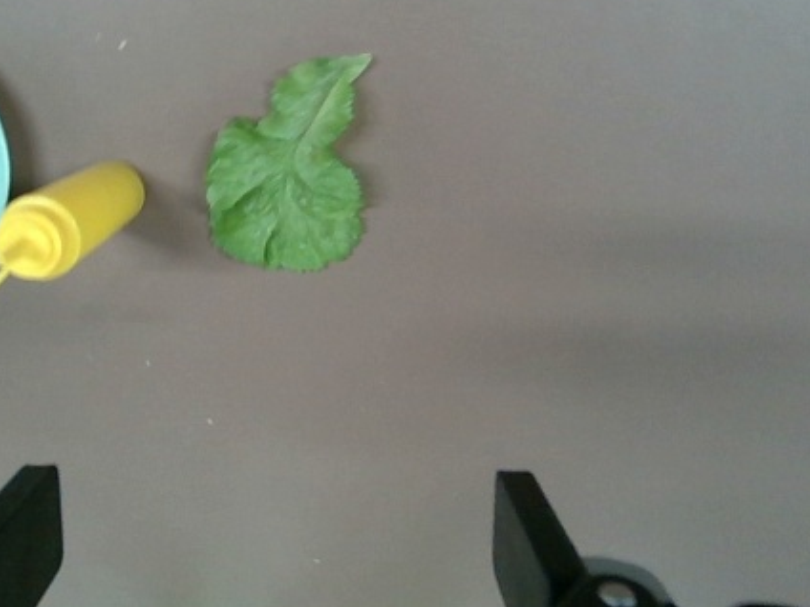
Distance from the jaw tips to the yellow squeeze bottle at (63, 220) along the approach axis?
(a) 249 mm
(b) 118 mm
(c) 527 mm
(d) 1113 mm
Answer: a
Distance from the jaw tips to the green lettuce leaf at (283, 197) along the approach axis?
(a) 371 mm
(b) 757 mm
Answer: a
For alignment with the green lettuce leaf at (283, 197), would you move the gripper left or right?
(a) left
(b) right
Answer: a
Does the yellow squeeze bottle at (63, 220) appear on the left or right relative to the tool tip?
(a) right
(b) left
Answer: b
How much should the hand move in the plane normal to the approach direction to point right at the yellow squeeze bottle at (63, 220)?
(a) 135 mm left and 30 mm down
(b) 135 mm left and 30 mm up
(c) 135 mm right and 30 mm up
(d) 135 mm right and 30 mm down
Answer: b
